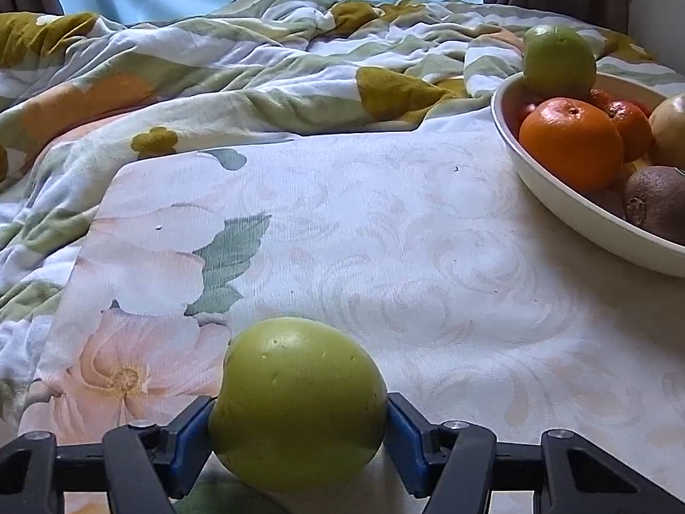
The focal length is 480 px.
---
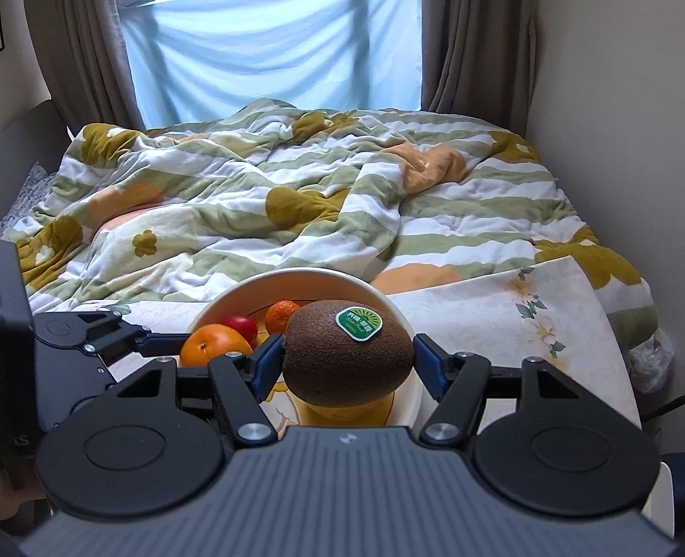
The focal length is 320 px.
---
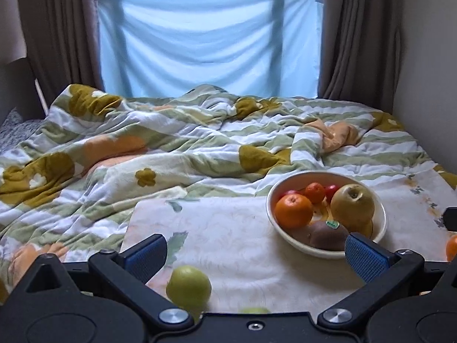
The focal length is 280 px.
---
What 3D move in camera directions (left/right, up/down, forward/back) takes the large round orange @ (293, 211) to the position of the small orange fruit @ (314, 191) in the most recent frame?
1.7 in right, then 1.0 in up, then 2.2 in forward
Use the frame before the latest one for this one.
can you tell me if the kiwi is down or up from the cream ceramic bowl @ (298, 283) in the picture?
Down
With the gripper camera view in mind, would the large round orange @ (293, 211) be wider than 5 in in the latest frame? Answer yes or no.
No
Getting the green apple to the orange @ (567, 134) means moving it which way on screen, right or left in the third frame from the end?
Right
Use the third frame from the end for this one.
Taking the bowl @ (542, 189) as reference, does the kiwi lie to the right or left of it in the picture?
Right
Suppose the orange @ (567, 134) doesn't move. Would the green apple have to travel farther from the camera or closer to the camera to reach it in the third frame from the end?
Farther
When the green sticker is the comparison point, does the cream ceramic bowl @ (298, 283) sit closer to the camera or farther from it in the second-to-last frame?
Farther
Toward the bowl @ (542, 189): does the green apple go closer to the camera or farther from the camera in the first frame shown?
Farther
